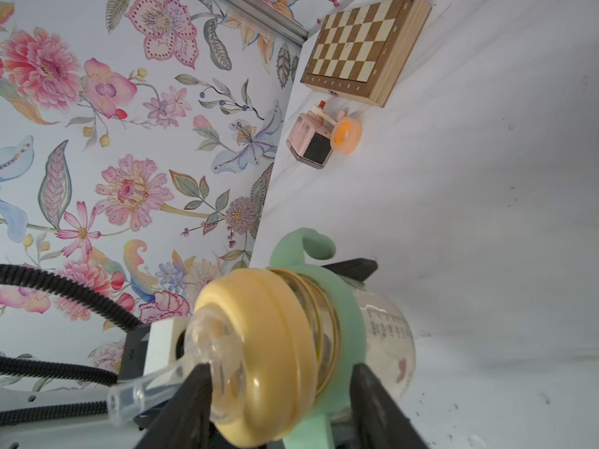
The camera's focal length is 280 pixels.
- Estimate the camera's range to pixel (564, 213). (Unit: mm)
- 220mm
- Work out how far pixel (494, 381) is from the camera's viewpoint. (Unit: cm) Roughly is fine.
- 23cm
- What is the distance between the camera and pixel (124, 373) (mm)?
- 145mm
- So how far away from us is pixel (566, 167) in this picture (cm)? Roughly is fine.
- 22cm
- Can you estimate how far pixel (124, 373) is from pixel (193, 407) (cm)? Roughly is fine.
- 10cm
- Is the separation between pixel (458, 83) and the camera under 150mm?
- Nope
